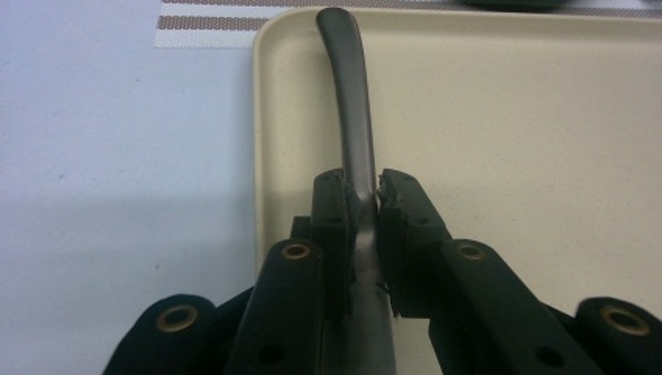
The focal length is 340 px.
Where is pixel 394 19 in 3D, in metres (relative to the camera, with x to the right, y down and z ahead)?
(0.034, -0.091, 0.182)

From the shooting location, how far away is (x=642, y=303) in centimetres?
12.5

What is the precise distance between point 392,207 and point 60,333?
0.106 meters

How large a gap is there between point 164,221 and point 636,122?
0.229 meters

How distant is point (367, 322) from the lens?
0.284ft

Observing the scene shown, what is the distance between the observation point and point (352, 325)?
0.086 metres

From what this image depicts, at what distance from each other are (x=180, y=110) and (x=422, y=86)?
115 millimetres

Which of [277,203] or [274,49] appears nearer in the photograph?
[277,203]

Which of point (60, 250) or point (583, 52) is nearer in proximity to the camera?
point (60, 250)

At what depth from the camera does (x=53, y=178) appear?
0.415 ft

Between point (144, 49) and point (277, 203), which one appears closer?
point (277, 203)

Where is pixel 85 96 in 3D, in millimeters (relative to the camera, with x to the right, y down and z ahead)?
(-108, -40, 148)

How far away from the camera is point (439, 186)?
140 mm

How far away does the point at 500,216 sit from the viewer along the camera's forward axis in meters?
0.137

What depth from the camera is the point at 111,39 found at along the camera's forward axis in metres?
0.167

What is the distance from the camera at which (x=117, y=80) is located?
0.154 metres

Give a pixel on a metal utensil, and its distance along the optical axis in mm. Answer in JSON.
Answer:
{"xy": [353, 117], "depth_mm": 118}

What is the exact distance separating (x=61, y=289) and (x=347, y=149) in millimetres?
103
